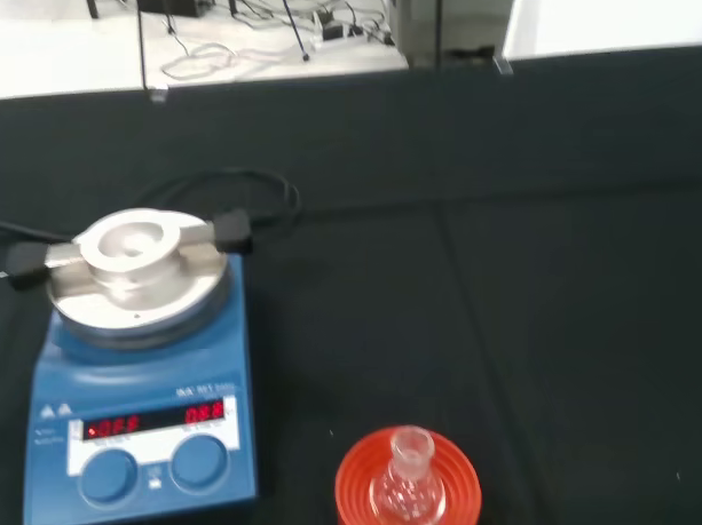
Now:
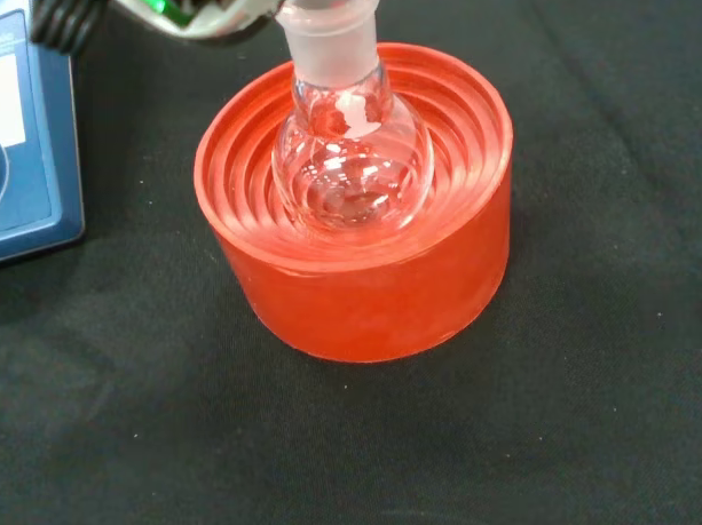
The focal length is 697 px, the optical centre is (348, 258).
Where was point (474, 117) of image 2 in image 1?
[463, 478]
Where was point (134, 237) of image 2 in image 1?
[282, 500]
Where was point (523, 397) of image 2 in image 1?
out of view
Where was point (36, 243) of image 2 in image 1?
[238, 502]
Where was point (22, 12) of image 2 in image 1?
[238, 371]
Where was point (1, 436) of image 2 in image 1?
out of view
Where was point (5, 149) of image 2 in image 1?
[228, 451]
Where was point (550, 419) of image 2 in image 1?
out of view
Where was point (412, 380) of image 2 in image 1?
out of view
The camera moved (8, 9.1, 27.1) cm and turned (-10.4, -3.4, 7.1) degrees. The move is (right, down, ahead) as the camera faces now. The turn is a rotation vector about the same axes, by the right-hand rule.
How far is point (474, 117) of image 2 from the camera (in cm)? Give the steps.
In image 1: (463, 478)
Lens distortion: small
Corrected for the turn = (463, 478) rotated by (10.4, 3.4, -7.1) degrees = (519, 329)
Parallax in y = 329 - 117 = 212 px
Pixels from centre = 329 - 258 = 71 px
Depth = (focal length * move down - pixels from centre * move ahead) / parallax = (697 * 9.1 - 71 * 27.1) / 212 = (6342.7 - 1924.1) / 212 = 4418.6 / 212 = 20.8 cm
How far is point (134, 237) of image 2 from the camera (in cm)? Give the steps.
In image 1: (282, 500)
Lens distortion: small
Corrected for the turn = (282, 500) rotated by (10.4, 3.4, -7.1) degrees = (347, 368)
Parallax in x = 347 - 134 = 213 px
Pixels from centre = 347 - 348 = -1 px
Depth = (focal length * move right - pixels from centre * move ahead) / parallax = (697 * 8 - (-1) * 27.1) / 213 = (5576 - (-27.1)) / 213 = 5603.1 / 213 = 26.3 cm
